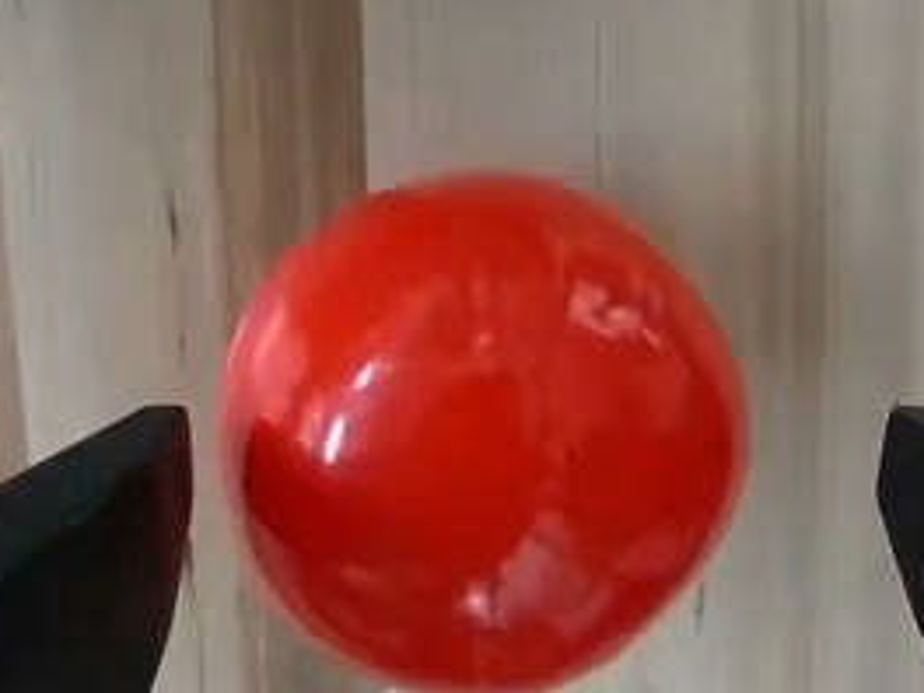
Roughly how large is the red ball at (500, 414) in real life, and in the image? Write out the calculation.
Physical size ≈ 5.2 cm
Edges: (271, 590), (685, 273)
Size in the image = √((685 - 271)² + (590 - 273)²) = 521 px
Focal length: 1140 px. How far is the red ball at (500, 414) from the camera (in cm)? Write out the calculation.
Depth = focal length · physical size / size in the image = 1140 · 5.2 / 521 = 11.4 cm
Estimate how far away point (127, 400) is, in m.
0.144
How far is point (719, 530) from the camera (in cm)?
11.3
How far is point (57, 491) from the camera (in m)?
0.084
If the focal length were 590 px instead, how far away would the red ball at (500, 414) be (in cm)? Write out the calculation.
Depth = focal length · physical size / size in the image = 590 · 5.2 / 521 = 5.9 cm
